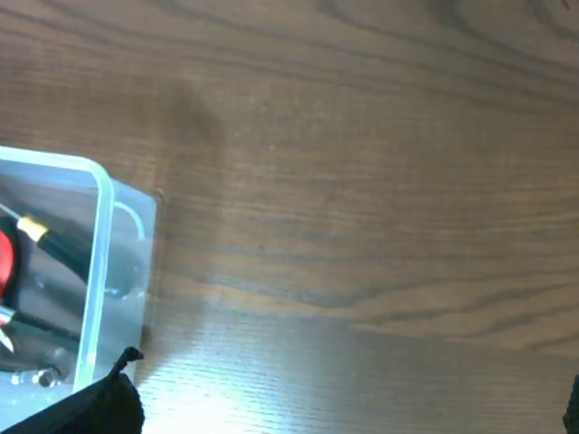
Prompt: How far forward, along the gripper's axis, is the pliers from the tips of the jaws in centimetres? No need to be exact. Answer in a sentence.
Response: Projected onto the approach axis, the distance from the fingertips to the pliers comes to 24 cm.

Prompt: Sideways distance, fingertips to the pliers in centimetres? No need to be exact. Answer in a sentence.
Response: The sideways correction needed to align the end effector with the pliers is 27 cm left.

